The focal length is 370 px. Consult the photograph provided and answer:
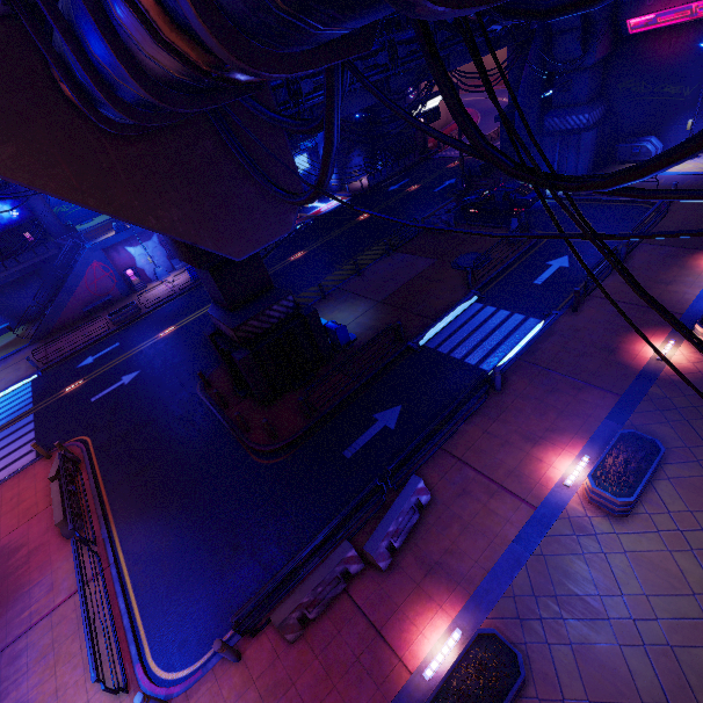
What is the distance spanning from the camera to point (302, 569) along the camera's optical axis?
10266mm

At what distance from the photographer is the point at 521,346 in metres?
14.9

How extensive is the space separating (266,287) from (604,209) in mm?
20352

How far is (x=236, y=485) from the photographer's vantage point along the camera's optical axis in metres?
13.4

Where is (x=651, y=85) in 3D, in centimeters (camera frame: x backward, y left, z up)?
(-2399, -1889, 1677)

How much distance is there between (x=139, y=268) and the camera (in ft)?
108

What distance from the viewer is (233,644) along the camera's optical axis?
924 cm

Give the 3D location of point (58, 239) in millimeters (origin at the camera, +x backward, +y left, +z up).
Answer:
(-34051, 27089, 10335)

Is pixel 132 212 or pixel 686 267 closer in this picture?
pixel 132 212

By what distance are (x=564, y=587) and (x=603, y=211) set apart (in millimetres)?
21443

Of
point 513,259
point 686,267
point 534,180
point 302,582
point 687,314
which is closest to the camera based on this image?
point 534,180

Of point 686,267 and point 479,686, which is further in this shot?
point 686,267

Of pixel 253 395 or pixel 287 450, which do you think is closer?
pixel 287 450

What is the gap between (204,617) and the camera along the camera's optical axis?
10108mm

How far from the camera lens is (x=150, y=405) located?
61.7 feet

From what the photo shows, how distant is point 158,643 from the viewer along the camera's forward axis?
9900 mm

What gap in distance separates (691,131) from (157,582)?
35.9 metres

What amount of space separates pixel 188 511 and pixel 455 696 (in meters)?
9.94

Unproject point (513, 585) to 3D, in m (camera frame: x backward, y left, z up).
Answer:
(-8.73, -3.81, -5.51)

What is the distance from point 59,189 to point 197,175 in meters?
2.53

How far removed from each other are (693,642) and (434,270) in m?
17.6

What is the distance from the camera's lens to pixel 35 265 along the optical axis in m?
32.9

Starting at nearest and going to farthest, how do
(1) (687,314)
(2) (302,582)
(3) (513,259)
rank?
(2) (302,582) < (1) (687,314) < (3) (513,259)
